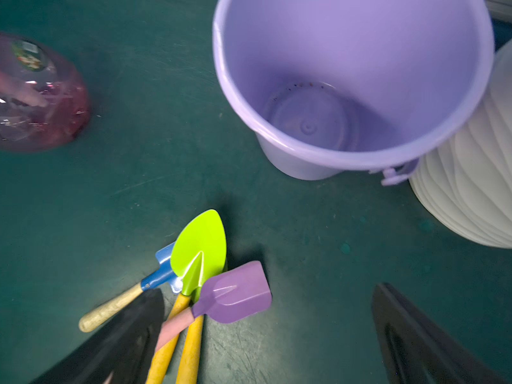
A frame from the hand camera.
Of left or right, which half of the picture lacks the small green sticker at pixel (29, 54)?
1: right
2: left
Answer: 1
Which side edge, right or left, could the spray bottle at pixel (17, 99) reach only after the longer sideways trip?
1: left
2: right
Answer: 2
